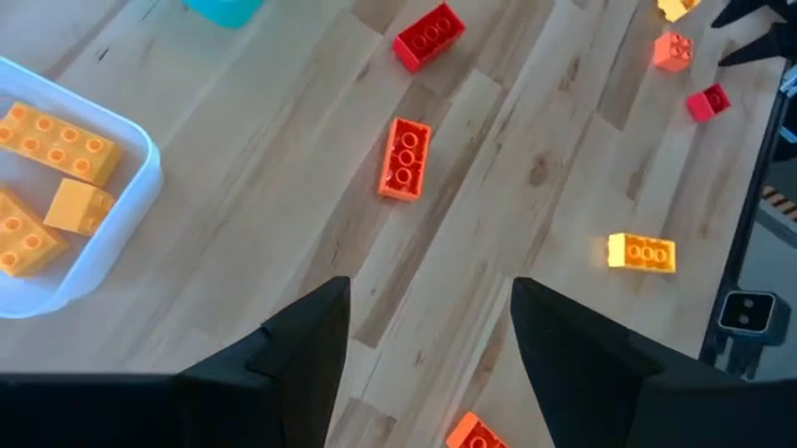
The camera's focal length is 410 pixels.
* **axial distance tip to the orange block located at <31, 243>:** 6 inches
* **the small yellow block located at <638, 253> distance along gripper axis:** 10 inches
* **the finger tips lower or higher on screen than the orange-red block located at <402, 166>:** lower
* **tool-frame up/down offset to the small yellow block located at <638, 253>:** 4 inches down
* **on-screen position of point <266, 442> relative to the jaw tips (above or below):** below
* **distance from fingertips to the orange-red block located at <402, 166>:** 10 inches
